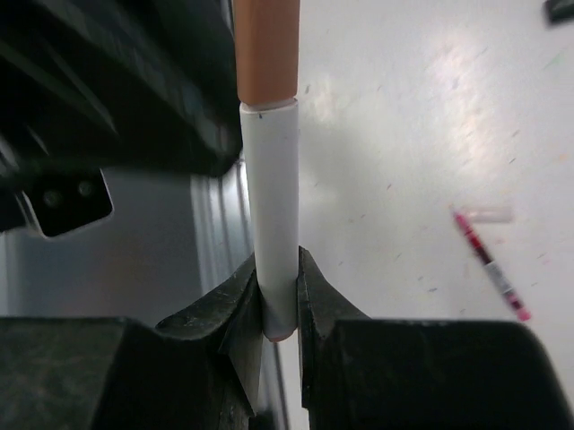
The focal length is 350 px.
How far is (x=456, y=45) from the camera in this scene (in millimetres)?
356

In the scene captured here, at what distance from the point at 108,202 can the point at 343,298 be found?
17.4cm

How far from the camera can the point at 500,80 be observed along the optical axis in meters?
0.340

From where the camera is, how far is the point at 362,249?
384 mm

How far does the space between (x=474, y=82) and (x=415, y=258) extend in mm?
186

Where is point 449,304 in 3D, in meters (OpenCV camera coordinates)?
(0.155, 0.091, 0.349)

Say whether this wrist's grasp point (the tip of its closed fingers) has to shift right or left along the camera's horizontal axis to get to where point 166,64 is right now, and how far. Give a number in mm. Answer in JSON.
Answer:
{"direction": "left", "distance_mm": 26}

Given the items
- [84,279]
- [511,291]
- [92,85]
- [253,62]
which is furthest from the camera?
[84,279]

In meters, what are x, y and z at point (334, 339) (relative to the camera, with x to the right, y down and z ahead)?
(0.004, 0.012, 0.034)

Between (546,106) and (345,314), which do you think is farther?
(546,106)

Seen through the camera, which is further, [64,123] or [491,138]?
[491,138]

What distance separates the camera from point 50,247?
573mm

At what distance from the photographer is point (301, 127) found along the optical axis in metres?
0.417

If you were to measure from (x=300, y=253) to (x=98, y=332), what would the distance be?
0.335 ft

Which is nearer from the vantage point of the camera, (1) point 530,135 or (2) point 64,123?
(2) point 64,123

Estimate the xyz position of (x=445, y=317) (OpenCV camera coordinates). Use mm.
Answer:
(151, 104, 350)

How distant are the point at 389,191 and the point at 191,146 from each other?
31.8 cm

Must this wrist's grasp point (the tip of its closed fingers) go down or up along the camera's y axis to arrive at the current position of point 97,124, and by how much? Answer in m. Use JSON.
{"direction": "up", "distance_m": 0.042}

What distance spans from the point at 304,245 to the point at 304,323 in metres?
0.331

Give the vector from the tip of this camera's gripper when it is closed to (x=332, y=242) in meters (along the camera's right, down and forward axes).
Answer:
(0.049, 0.014, 0.247)

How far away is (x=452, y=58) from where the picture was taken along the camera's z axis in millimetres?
358

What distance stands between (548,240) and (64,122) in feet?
1.231

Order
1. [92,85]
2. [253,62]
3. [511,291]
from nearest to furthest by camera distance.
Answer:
[253,62]
[92,85]
[511,291]

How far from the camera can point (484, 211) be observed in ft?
1.116

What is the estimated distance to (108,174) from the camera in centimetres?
53.1

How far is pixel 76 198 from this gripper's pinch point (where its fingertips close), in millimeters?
127

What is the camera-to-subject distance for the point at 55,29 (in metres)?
0.082
